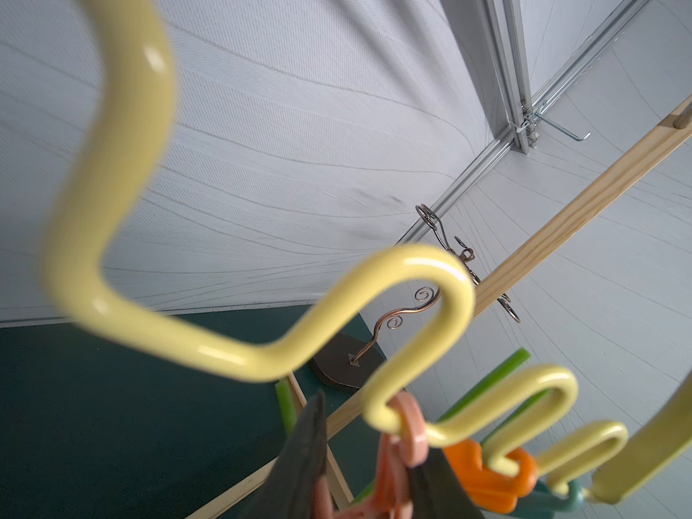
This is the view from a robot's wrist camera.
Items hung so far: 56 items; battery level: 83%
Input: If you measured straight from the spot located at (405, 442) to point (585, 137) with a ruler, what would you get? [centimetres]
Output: 74.1 cm
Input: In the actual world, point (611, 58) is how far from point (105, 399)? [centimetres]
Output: 97.5 cm
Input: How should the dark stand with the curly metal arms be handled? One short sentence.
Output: Hold it by its base so the thin metal arms don't bend.
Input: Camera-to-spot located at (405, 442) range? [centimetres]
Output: 7.3 cm
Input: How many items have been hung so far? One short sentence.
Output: So far, 56 items have been hung.
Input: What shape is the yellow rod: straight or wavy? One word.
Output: Wavy
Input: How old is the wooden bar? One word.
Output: Unknown
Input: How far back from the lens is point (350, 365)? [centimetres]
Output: 59.2 cm
